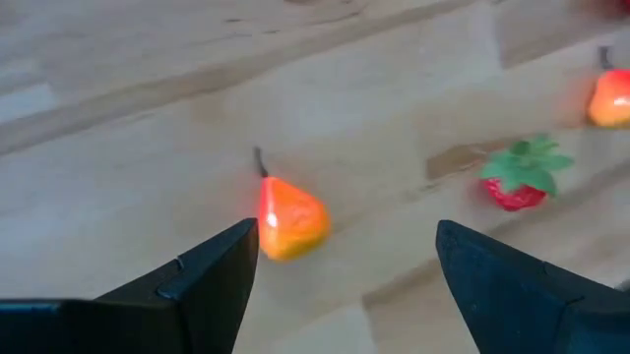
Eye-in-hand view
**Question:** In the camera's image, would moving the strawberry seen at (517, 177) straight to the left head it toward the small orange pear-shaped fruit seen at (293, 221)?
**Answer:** yes

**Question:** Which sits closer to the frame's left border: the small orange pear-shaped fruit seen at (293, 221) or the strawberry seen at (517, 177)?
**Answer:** the small orange pear-shaped fruit

